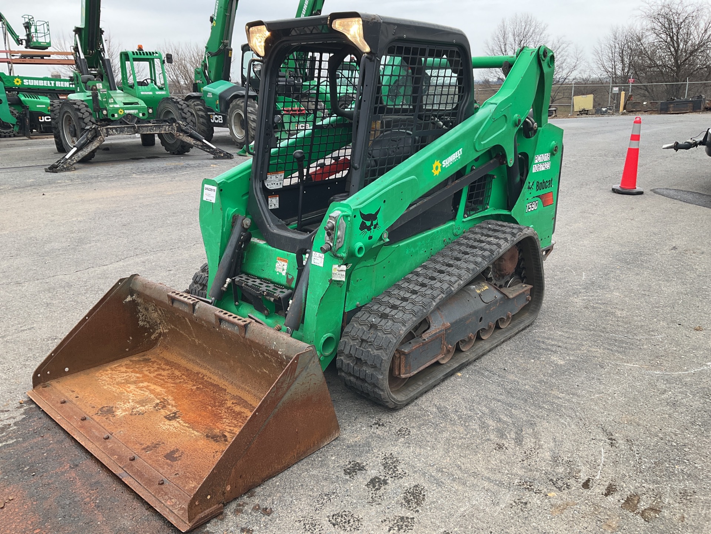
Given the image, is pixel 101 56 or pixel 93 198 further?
pixel 101 56

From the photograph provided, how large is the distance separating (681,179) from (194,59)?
4107 centimetres

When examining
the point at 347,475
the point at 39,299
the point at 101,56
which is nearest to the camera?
the point at 347,475

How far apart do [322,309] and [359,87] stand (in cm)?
125

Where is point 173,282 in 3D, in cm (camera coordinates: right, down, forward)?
(-170, 15, 539)

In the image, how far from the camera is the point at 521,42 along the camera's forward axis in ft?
162

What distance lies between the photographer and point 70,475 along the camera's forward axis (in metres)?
2.82

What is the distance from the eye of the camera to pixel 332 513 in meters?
2.59

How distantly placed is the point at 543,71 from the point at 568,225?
3.41 m

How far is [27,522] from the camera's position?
99.7 inches

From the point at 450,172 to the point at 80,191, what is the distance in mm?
8221

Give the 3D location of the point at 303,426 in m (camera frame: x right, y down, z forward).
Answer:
(-0.26, 0.79, 2.87)

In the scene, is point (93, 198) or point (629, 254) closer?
point (629, 254)

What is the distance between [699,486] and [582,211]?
5.99m

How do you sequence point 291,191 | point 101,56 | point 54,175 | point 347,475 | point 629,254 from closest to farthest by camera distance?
1. point 347,475
2. point 291,191
3. point 629,254
4. point 54,175
5. point 101,56

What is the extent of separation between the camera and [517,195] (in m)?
4.64

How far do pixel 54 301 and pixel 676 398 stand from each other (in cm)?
483

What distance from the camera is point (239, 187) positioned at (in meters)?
3.91

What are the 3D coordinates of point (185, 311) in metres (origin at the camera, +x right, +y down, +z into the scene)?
(-1.04, 0.27, 3.53)

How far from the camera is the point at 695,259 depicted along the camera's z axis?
19.8 ft

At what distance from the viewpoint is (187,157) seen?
47.2 feet

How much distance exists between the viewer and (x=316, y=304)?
10.4ft
